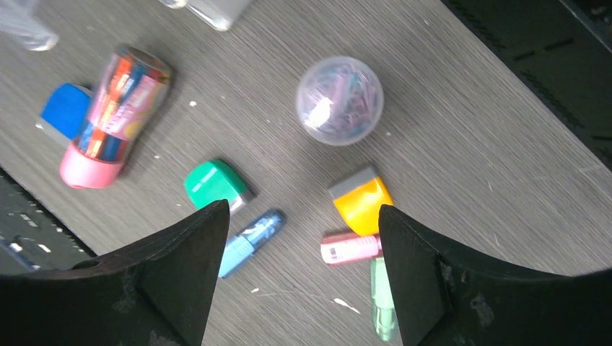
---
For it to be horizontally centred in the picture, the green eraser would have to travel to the right.
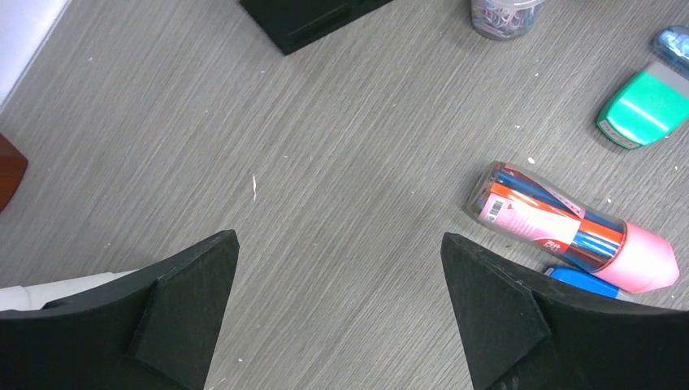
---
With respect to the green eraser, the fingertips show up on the left side of the frame.
